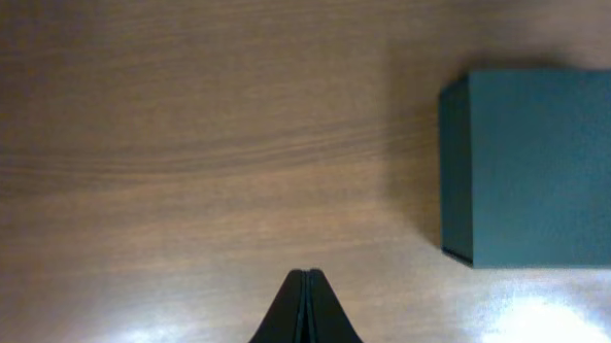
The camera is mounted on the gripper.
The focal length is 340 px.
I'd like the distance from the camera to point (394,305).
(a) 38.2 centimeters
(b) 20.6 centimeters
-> a
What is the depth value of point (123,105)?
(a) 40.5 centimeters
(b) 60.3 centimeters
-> a
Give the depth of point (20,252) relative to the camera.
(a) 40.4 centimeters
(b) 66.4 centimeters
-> a
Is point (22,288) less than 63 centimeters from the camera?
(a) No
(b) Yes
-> b
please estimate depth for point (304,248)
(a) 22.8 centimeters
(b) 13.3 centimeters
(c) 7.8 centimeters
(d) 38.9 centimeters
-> d
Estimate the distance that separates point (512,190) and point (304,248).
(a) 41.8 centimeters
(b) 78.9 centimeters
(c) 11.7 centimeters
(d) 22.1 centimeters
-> d
